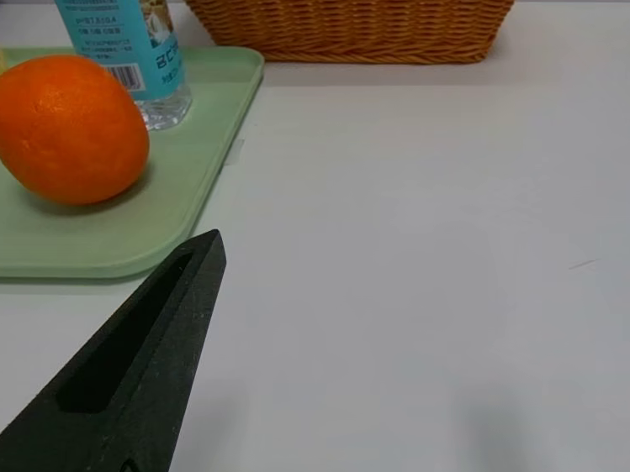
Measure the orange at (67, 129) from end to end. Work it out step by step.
True span ≈ 6.9 cm
Opposite edges: (6, 166), (128, 93)
Span in pixels = √((128 - 6)² + (166 - 93)²) = 142 px
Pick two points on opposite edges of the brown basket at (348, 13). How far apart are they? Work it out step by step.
True span ≈ 24.0 cm
Opposite edges: (195, 14), (505, 14)
Span in pixels = 505 - 195 = 310 px
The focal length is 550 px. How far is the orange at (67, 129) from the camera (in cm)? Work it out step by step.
Distance from the camera = focal length × true span / span in pixels = 550 × 6.9 / 142 = 26.7 cm
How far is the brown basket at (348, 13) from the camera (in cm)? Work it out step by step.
Distance from the camera = focal length × true span / span in pixels = 550 × 24.0 / 310 = 42.6 cm
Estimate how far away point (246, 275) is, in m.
0.265
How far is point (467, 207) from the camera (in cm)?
30.7
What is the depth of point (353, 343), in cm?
23.2
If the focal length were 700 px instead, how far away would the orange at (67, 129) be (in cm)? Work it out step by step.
Distance from the camera = focal length × true span / span in pixels = 700 × 6.9 / 142 = 34.0 cm
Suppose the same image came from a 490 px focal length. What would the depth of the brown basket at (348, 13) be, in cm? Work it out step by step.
Distance from the camera = focal length × true span / span in pixels = 490 × 24.0 / 310 = 37.9 cm
